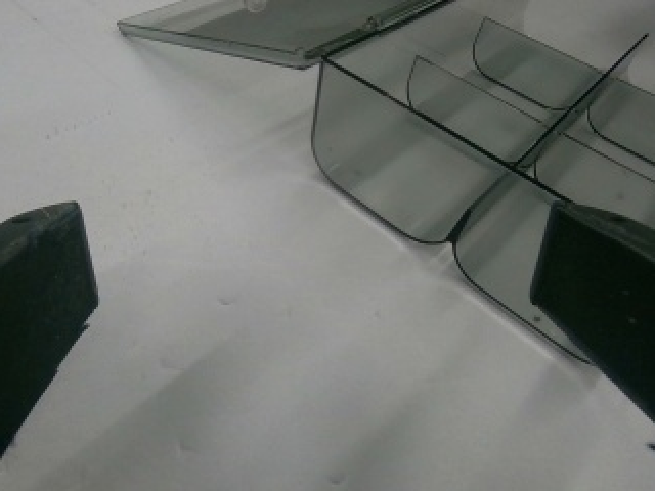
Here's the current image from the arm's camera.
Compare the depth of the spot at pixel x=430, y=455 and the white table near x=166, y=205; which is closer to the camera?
the spot at pixel x=430, y=455

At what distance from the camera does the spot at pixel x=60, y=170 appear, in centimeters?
14.7 cm

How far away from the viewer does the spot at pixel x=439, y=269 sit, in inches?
5.9 in

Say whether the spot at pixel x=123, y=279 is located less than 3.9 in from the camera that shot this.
no

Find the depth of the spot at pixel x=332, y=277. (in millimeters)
140 mm

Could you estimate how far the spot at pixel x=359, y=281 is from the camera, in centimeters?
14.1 cm

